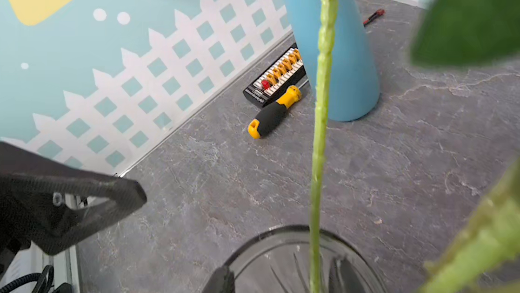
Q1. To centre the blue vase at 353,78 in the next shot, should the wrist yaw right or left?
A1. right

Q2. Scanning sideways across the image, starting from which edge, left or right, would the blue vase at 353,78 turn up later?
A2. left

